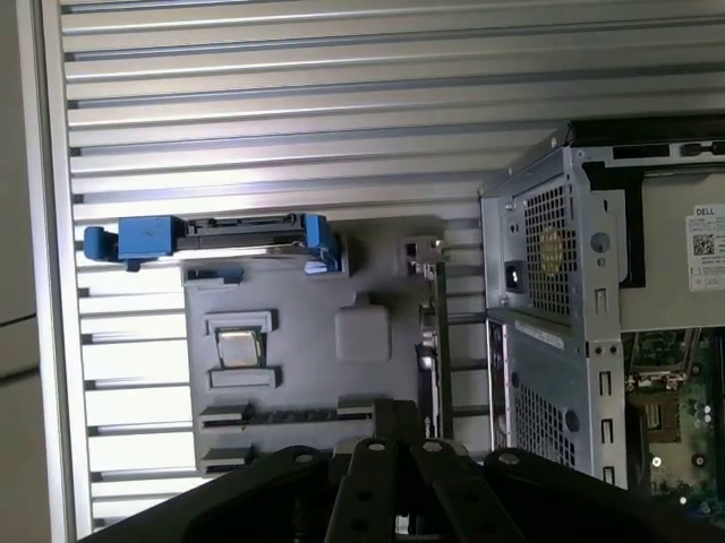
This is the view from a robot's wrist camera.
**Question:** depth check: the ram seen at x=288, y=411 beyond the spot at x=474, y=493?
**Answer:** yes

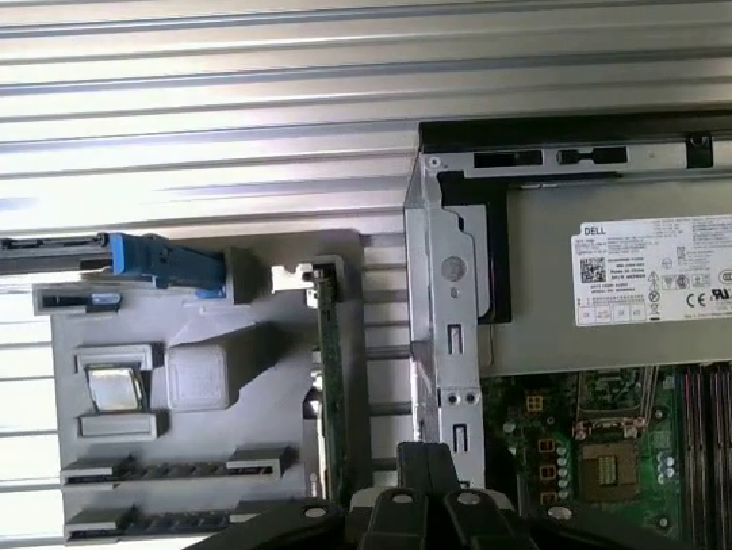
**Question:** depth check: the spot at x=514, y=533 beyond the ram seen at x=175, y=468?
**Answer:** no

